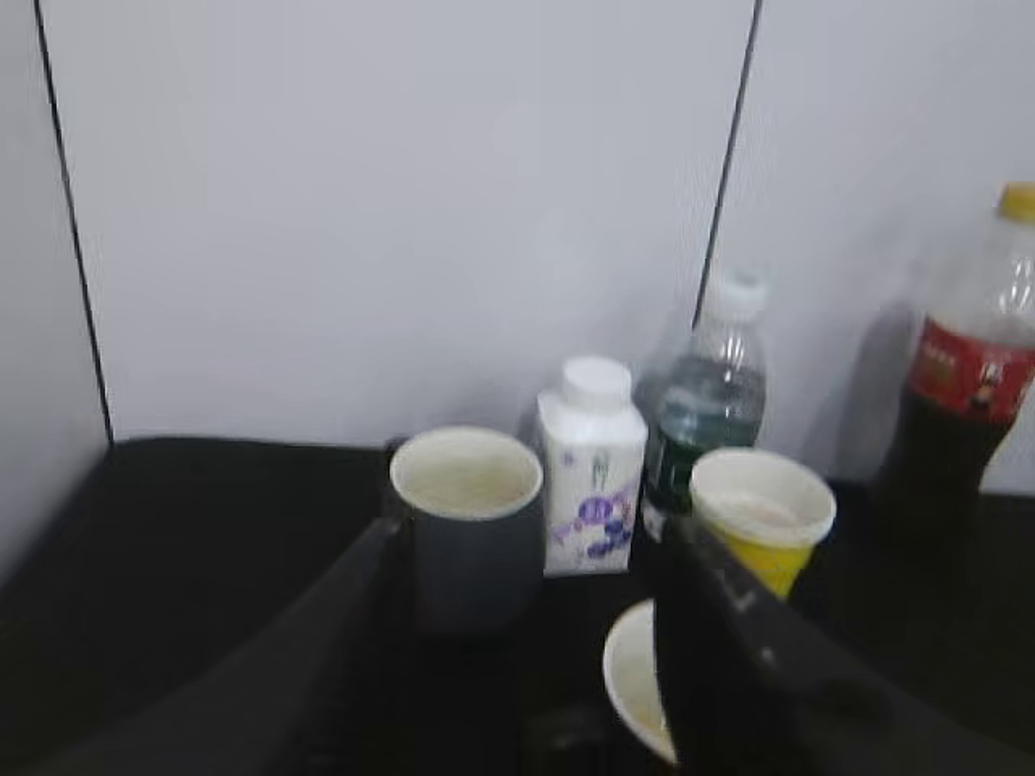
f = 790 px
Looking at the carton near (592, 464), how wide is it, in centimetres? I'd put it at 5.4 cm.
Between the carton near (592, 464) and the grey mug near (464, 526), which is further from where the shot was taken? My answer is the carton.
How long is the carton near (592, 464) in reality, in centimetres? close to 12.7 cm
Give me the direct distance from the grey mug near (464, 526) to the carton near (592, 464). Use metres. 0.092 m
